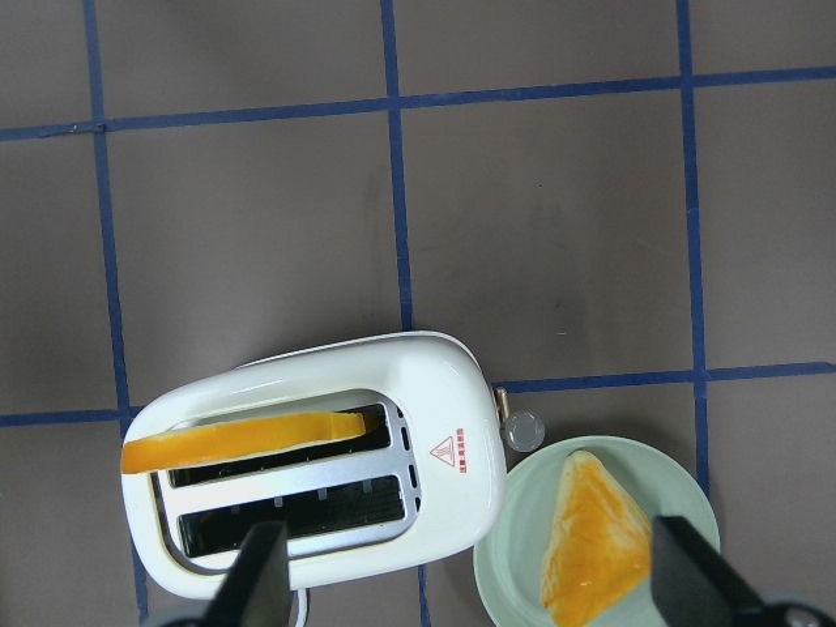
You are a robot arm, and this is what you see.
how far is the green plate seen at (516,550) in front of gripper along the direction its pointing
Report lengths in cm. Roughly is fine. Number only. 34
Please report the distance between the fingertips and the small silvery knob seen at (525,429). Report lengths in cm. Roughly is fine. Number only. 20
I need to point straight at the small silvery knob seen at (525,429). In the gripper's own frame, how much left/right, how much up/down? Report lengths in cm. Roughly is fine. right 5, then down 3
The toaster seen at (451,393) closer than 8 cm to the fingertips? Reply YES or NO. NO.
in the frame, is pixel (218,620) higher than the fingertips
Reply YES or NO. NO.
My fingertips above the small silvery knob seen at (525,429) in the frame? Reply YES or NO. NO.
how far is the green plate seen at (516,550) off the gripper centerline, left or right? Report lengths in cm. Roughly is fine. right 7
